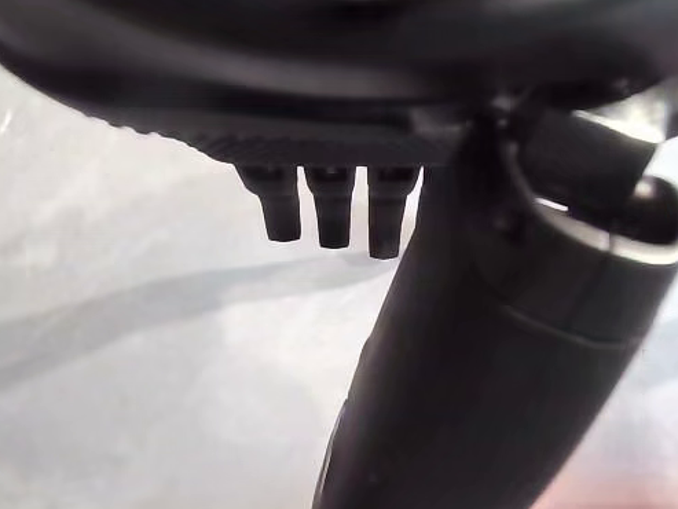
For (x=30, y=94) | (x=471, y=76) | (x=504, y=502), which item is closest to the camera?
(x=471, y=76)

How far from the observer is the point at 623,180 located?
5.2cm

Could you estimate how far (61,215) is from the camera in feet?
0.94

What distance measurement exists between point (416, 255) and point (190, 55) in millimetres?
44

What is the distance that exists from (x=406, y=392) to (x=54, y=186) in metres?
0.29

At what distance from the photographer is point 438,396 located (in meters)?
0.07

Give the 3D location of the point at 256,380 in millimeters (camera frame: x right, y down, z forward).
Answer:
(-50, 77, 262)

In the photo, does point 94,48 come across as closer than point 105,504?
Yes

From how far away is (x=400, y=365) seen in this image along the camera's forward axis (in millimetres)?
72

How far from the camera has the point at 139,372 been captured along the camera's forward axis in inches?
11.22

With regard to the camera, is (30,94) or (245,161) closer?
(245,161)

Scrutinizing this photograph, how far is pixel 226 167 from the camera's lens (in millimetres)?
249

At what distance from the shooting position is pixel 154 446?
0.951 feet

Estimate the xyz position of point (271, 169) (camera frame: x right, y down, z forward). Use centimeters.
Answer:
(-2.1, -2.7, 13.4)

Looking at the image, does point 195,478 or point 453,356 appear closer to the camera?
point 453,356

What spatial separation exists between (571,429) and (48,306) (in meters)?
0.33

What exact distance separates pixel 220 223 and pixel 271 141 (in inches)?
7.83

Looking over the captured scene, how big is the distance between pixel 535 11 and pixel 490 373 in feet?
0.15

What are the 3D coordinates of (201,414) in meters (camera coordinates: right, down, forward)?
(-0.087, 0.103, 0.276)

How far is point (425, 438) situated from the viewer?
7.0cm

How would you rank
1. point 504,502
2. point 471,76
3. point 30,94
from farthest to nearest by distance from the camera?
point 30,94 → point 504,502 → point 471,76

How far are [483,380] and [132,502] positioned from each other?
0.33 m

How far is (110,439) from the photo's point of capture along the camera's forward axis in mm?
299
